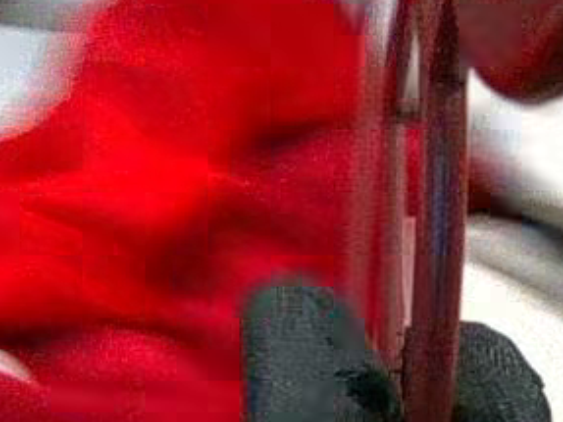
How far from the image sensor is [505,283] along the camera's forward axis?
28.0cm

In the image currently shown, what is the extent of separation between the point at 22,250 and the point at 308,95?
13.7 cm

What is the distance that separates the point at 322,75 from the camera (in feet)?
1.115

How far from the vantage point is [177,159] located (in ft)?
1.055

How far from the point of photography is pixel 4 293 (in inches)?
9.57

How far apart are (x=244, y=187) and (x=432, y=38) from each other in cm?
24.8

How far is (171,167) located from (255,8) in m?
0.082

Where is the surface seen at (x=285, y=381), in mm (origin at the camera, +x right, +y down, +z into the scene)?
(0, 16, 71)

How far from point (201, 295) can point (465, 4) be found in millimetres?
224

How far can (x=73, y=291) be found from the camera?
25.6 cm

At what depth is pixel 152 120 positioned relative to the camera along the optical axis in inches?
12.92

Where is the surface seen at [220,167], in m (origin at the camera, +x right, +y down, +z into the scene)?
(-0.024, -0.017, 0.325)

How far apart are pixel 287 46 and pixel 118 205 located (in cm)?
10.7

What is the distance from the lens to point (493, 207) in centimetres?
30.8

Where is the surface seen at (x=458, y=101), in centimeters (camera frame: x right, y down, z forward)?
(1.6, -1.0, 7.0)

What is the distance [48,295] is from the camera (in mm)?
250

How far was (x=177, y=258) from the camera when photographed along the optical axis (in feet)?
0.933
